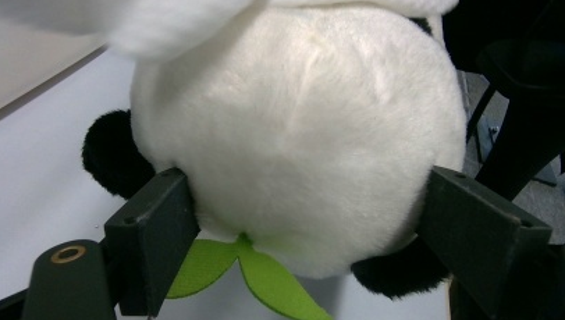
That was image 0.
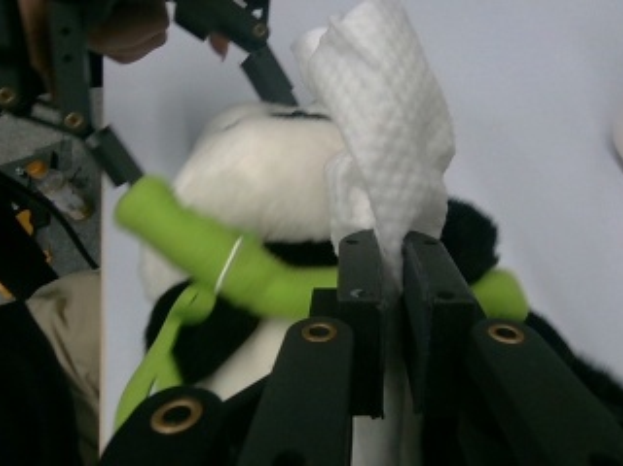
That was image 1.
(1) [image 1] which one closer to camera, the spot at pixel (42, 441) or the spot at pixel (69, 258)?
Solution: the spot at pixel (42, 441)
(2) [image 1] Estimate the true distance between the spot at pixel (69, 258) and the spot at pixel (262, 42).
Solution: 115.0cm
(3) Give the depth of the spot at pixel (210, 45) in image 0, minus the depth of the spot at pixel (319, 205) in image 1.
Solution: -7.0cm
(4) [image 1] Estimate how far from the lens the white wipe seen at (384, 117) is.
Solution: 9.8cm
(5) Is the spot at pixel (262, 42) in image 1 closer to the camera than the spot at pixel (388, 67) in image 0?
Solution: no
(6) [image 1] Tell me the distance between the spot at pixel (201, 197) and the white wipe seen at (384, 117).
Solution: 7.8cm
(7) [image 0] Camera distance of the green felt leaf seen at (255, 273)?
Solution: 8.5cm
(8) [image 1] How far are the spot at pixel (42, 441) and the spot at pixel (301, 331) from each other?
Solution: 32.3cm
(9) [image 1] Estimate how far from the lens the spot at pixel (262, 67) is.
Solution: 20.0cm
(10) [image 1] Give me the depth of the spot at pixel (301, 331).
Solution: 7.0cm
